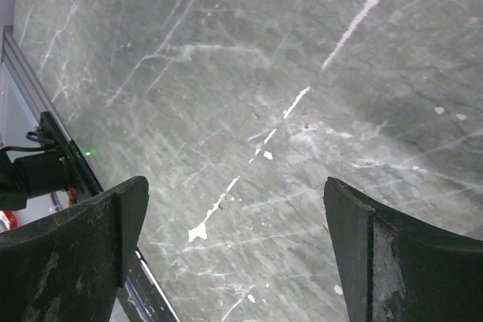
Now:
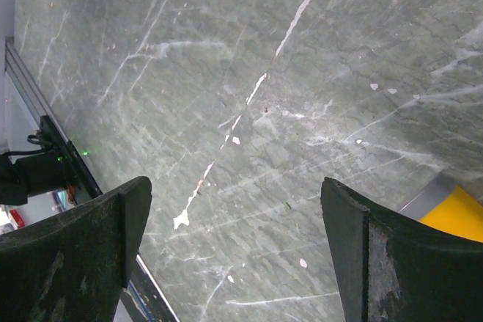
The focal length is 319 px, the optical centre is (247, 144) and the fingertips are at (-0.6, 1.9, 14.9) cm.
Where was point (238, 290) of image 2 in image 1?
[259, 311]
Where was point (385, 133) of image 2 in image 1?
[449, 162]
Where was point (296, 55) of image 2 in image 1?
[347, 69]
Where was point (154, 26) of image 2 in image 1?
[178, 26]
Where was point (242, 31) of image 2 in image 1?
[283, 39]
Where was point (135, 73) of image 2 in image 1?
[153, 75]
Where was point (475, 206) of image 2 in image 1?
out of view
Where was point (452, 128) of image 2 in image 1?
out of view
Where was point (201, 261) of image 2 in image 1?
[218, 277]
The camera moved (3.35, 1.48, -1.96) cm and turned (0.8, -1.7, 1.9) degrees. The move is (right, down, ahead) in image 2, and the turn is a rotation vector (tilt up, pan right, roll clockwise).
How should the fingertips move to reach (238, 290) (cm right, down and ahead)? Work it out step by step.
Same point in image 1: (259, 311)
Lens distortion: small
Without the rotation = (259, 311) rotated by (-0.8, 1.7, -1.9) degrees = (274, 316)
Disparity in x = 274 − 238 = 36 px
Pixels from centre = 274 − 247 = 27 px
Depth = (focal length × move right − pixels from centre × move ahead) ÷ disparity = (319 × 3.35 − 27 × (-1.96)) ÷ 36 = (1068.65 − (-52.92)) ÷ 36 = 1121.57 ÷ 36 = 31.2 cm
Right of the camera = (x − centre x) × depth ÷ focal length = (238 − 247) × 31.2 ÷ 319 = -0.9 cm
Down from the camera = (y − centre y) × depth ÷ focal length = (290 − 144) × 31.2 ÷ 319 = 14.3 cm
From the fingertips = (right, down, depth) − fingertips = (-0.9, 14.3, 31.2) − (-0.6, 1.9, 14.9) = (-0.3, 12.4, 16.3) cm
Between the fingers? no
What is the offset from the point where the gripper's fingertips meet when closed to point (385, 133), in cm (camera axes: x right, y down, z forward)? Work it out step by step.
Same point in image 1: (449, 162)
Lens distortion: small
Without the rotation = (449, 162) rotated by (-0.8, 1.7, -1.9) degrees = (463, 160)
Disparity in x = 463 − 385 = 78 px
Pixels from centre = 463 − 247 = 216 px
Depth = (focal length × move right − pixels from centre × move ahead) ÷ disparity = (319 × 3.35 − 216 × (-1.96)) ÷ 78 = (1068.65 − (-423.36)) ÷ 78 = 1492.01 ÷ 78 = 19.1 cm
Right of the camera = (x − centre x) × depth ÷ focal length = (385 − 247) × 19.1 ÷ 319 = 8.3 cm
Down from the camera = (y − centre y) × depth ÷ focal length = (133 − 144) × 19.1 ÷ 319 = -0.7 cm
From the fingertips = (right, down, depth) − fingertips = (8.3, -0.7, 19.1) − (-0.6, 1.9, 14.9) = (8.9, -2.6, 4.2) cm
Between the fingers? no
